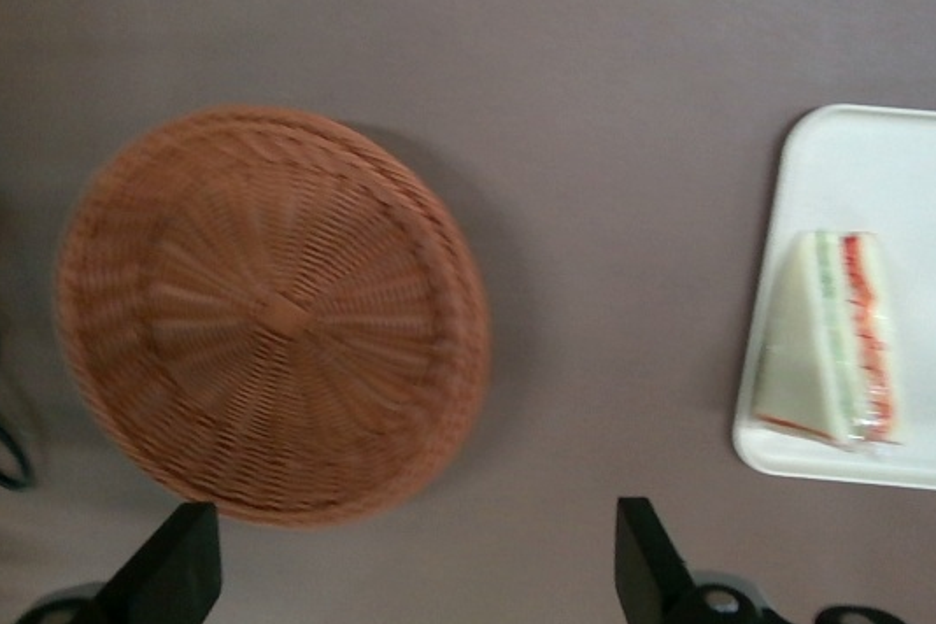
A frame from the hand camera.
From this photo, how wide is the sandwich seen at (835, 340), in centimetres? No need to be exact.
Roughly 8 centimetres.
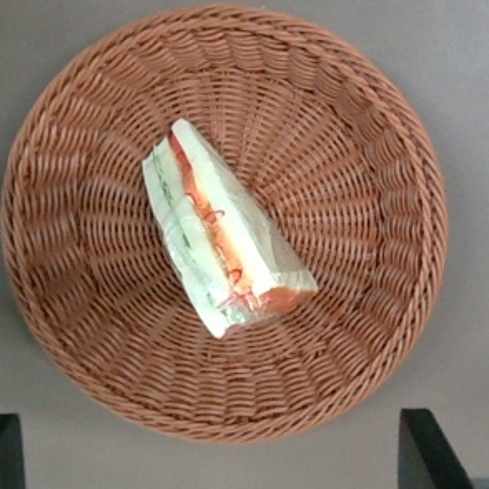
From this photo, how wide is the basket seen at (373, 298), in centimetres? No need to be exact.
Roughly 29 centimetres.
